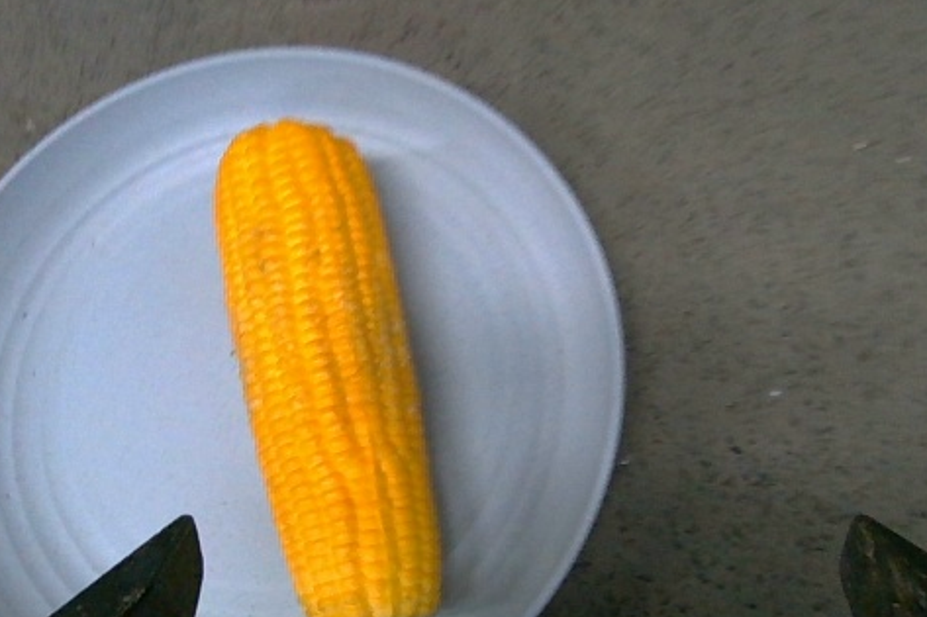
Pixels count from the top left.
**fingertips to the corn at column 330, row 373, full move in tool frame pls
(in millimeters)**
38 mm left / 36 mm down / 102 mm forward

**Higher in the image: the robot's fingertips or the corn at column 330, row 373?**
the corn at column 330, row 373

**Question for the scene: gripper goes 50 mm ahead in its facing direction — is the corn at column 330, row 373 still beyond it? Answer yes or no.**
yes

